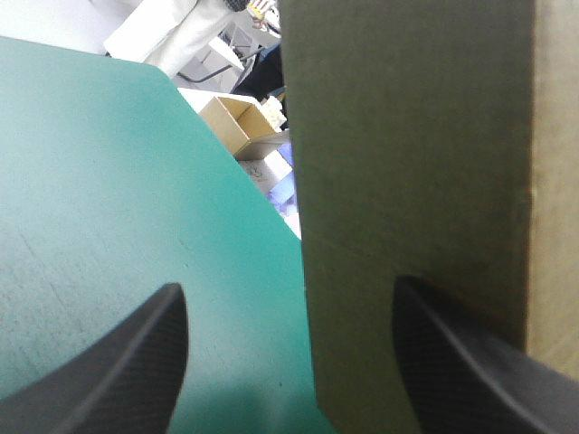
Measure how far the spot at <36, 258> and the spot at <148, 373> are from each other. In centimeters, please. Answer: about 37.2cm
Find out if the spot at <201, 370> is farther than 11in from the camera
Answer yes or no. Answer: yes
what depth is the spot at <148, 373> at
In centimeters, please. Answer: about 9.1cm
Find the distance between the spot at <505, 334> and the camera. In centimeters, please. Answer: about 10.1cm
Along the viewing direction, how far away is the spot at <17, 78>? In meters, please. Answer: about 0.551m
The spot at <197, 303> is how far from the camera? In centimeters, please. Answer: about 52.5cm
